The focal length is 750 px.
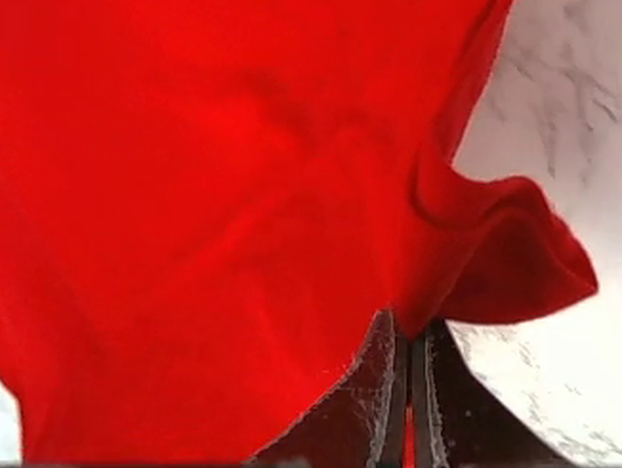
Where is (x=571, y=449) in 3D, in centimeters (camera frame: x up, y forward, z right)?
(-8.6, 28.5, 10.3)

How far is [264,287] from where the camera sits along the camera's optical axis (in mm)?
363

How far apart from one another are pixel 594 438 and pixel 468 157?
0.391ft

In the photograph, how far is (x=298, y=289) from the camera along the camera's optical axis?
346 mm

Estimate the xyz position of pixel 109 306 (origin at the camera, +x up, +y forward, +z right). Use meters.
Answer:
(-0.044, 0.474, -0.120)

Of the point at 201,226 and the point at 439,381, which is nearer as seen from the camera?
the point at 439,381

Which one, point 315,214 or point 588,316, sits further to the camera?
point 315,214

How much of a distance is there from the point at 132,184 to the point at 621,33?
0.882ft

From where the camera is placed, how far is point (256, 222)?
0.344 metres

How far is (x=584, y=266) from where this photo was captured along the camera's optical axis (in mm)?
237

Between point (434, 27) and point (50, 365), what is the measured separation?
0.428m

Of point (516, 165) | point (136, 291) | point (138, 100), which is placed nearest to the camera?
point (516, 165)

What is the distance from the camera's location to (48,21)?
385 mm

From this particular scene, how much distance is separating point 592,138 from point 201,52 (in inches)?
6.70

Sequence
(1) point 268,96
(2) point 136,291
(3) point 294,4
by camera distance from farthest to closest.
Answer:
(2) point 136,291
(1) point 268,96
(3) point 294,4

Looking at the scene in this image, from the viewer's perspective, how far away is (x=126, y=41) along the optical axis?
0.350 metres

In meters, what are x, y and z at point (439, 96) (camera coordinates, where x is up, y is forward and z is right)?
(0.046, 0.246, 0.043)

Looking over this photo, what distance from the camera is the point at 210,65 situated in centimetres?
31.9

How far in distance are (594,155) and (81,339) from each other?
0.389m

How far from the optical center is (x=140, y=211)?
406mm

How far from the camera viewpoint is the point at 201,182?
1.179 feet

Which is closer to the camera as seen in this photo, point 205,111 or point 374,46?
point 374,46

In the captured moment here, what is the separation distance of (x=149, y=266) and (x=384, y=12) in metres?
0.227
